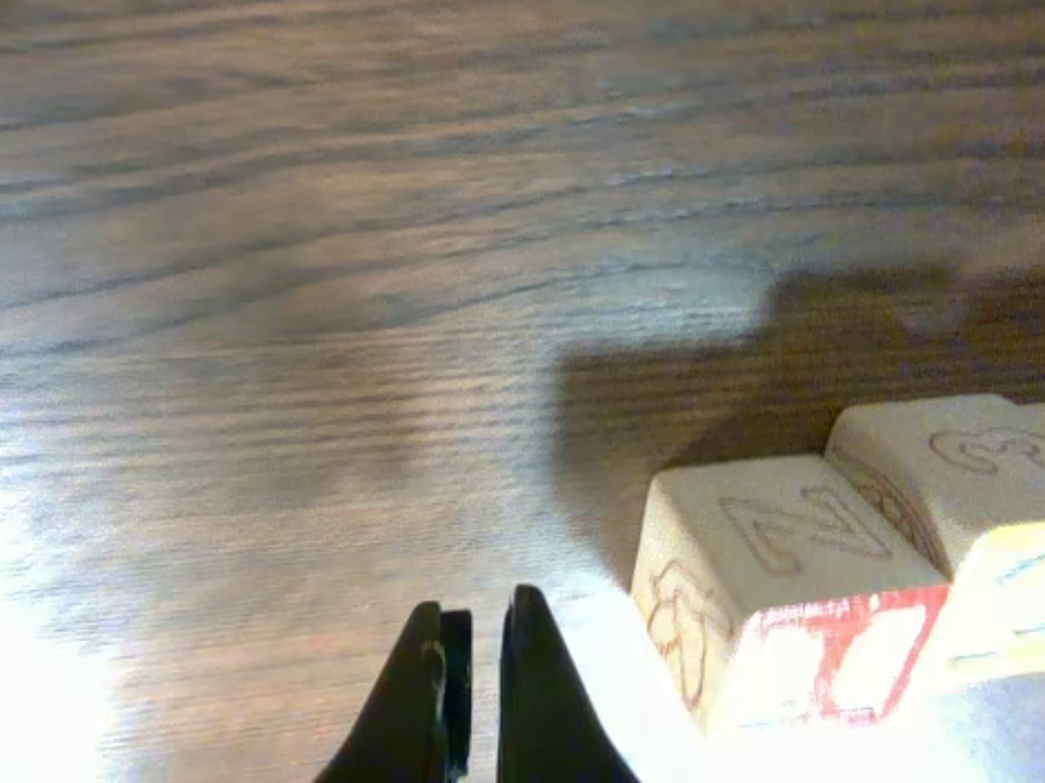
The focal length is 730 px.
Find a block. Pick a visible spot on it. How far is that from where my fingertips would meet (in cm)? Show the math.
Where the fingertips would meet: at (451, 639), depth ≈ 9.5 cm
Block: at (785, 592), depth ≈ 9.1 cm
Forward = object depth - fingertip depth = 9.1 - 9.5 = -0.4 cm
Right of the fingertips ≈ 4.3 cm
Down from the fingertips ≈ -0.7 cm
Distance = √(forward² + right² + down²) = √((-0.4)² + 4.3² + (-0.7)²) = 4.4 cm
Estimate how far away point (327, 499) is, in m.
0.107
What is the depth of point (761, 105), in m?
0.088
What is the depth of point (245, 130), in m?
0.080
